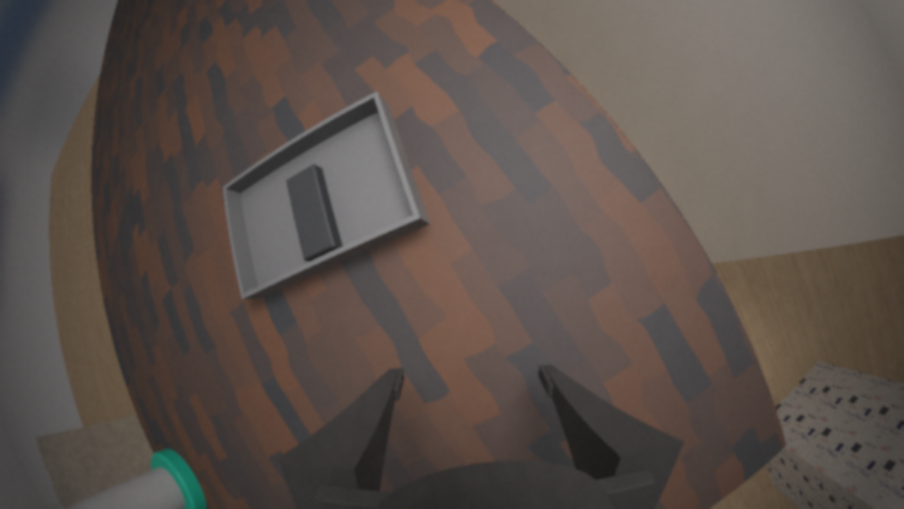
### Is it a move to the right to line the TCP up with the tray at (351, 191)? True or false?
False

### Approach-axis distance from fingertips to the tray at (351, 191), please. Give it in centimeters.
Approximately 8 cm

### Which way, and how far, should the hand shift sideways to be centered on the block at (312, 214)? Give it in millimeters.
100 mm left

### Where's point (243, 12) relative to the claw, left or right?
Left

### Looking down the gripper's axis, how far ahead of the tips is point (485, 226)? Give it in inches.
Approximately 2 in

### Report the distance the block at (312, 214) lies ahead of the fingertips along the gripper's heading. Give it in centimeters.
Approximately 7 cm

